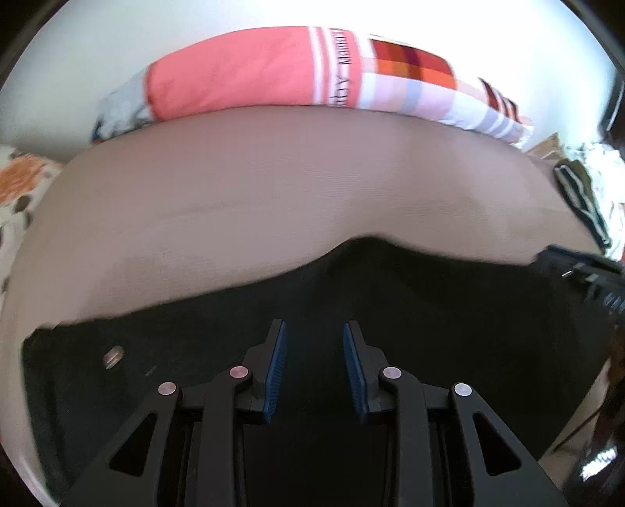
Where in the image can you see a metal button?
(114, 356)

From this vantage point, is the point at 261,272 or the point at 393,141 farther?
the point at 393,141

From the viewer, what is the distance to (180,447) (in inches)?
1.89

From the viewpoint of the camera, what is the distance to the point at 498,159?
1.185ft

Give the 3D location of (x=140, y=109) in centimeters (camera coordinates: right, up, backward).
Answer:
(-31.1, 27.8, -27.8)

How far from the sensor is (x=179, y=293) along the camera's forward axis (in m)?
0.164

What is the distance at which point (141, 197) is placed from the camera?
215mm

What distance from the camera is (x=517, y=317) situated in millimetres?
163

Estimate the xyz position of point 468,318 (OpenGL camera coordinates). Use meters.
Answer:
(0.121, -0.043, -0.155)

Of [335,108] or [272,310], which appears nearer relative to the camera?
[272,310]

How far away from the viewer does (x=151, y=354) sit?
0.371 feet

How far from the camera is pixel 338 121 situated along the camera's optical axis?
0.331 metres

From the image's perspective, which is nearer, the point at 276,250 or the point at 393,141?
the point at 276,250

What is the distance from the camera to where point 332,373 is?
129 mm

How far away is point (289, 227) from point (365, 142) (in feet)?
0.626

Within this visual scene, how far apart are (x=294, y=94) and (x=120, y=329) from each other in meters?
0.398

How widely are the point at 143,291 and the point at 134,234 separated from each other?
71mm

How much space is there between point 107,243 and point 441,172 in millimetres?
418
